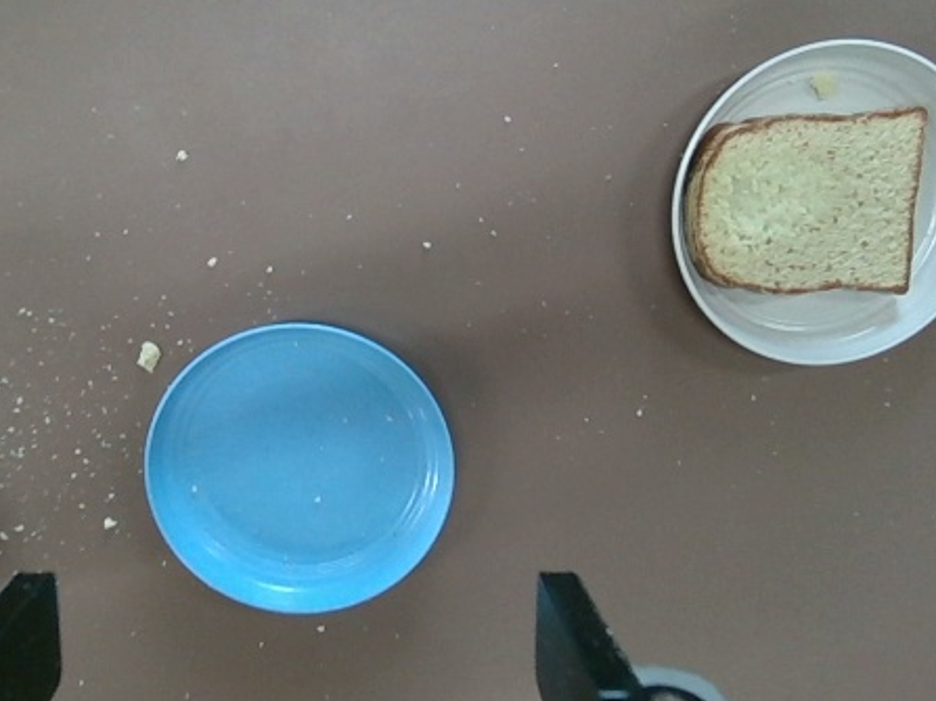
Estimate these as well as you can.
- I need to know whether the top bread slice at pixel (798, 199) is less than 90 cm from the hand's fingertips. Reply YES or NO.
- YES
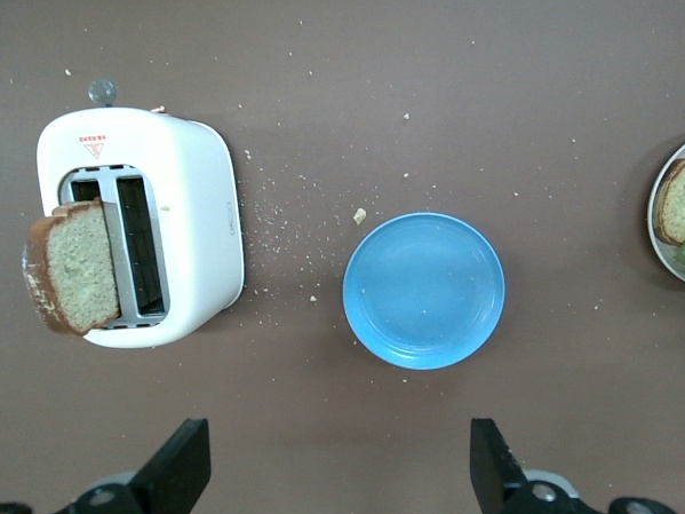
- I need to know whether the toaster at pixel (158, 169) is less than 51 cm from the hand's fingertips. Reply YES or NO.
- YES
